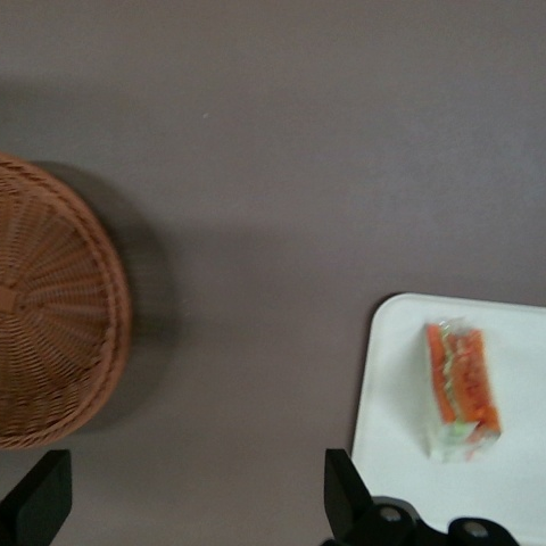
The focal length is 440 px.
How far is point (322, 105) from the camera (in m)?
0.409
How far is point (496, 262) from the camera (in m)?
0.420
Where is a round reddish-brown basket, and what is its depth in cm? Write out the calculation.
Position in the image: (11, 309)
Endpoints: (11, 157), (11, 447)
Span in the image = 447 - 157 = 290 px
Real span ≈ 28.2 cm
Depth = focal length * real span / span in the image = 440 * 28.2 / 290 = 42.8 cm
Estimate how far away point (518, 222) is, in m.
0.412
